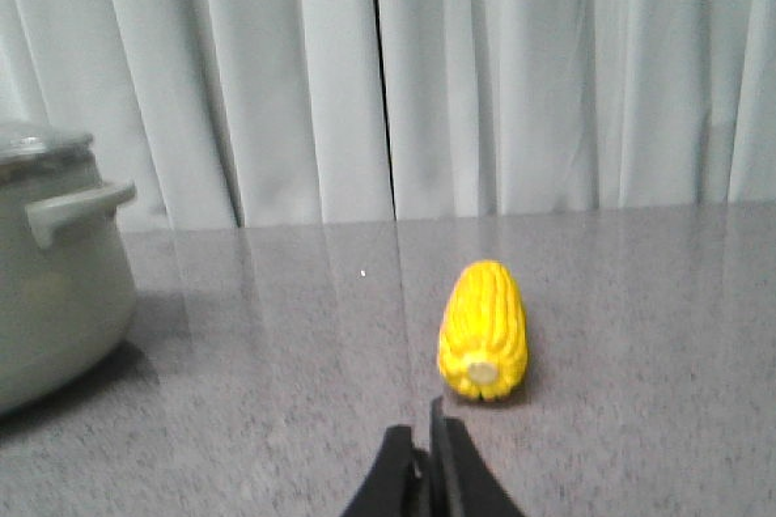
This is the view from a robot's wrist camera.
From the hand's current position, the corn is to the right.
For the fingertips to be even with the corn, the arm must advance 214 millimetres.
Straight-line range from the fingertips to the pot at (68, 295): 342 millimetres.
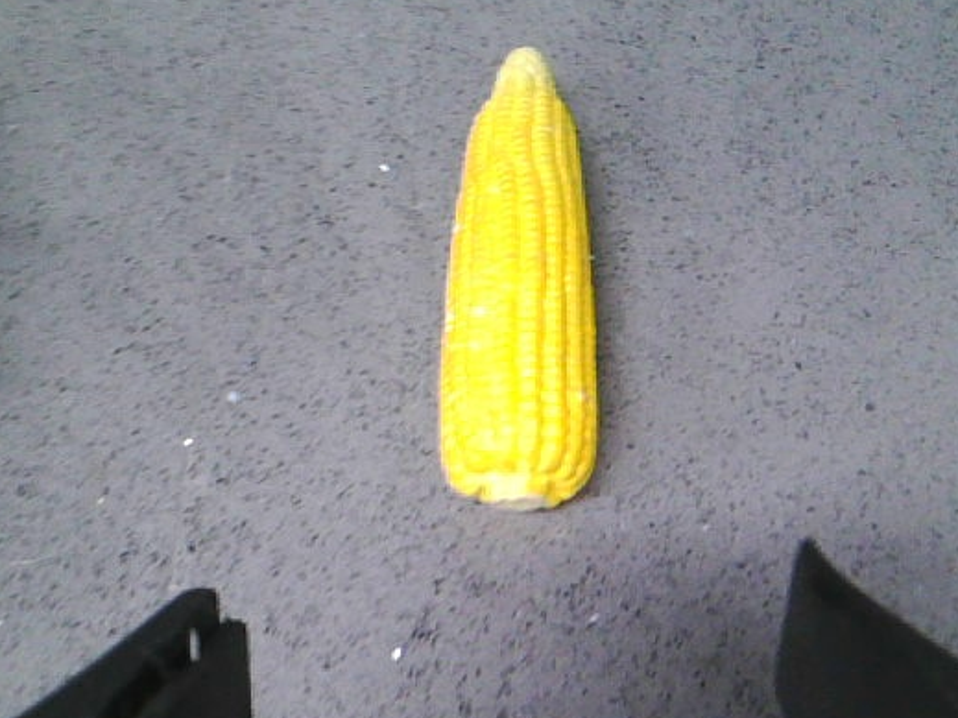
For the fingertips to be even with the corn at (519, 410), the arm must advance 158 millimetres.
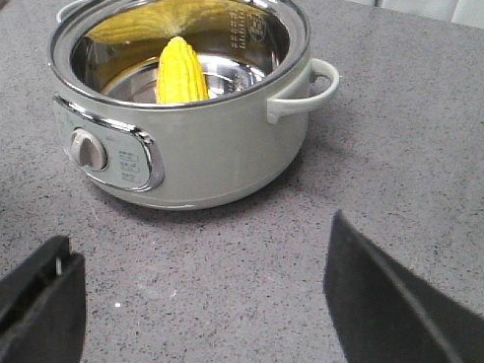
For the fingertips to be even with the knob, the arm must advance 275 millimetres.
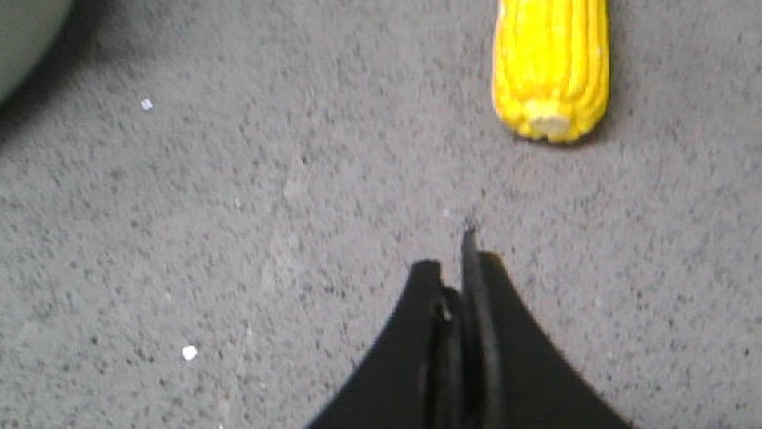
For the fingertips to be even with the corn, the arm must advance 200 millimetres.
